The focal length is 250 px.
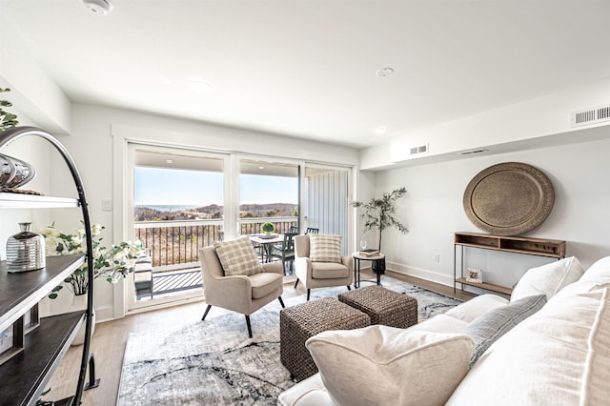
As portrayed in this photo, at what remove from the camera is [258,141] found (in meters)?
3.71

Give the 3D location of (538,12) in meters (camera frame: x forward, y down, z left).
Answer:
(1.41, -1.07, -1.31)

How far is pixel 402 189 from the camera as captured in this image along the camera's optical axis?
450 centimetres

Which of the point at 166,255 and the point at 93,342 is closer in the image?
the point at 93,342

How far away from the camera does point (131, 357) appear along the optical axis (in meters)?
2.05

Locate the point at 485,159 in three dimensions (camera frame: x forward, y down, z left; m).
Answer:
(3.46, -0.60, -2.51)

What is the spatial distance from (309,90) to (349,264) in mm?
2185

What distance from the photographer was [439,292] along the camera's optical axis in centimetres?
354

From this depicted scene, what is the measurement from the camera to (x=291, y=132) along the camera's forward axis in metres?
3.77

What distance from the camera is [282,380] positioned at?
1771 millimetres

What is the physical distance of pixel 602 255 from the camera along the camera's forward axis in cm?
263

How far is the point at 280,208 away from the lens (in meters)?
4.18

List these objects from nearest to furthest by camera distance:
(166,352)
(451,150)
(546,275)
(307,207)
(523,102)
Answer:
(546,275) < (166,352) < (523,102) < (451,150) < (307,207)

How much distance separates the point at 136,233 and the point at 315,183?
9.26 feet

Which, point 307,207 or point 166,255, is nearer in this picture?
point 166,255

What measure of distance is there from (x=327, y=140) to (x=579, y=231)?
3329mm

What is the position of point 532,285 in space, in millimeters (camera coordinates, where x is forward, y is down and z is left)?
(1555, 513, -1416)

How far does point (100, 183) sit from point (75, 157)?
33 centimetres

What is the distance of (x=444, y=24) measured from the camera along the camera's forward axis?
4.93 feet

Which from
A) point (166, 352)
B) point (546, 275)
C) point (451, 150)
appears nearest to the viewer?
point (546, 275)

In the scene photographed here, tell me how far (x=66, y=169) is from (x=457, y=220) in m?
4.98

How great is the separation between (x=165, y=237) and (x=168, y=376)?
208cm

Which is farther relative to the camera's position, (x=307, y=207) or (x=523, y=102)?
(x=307, y=207)
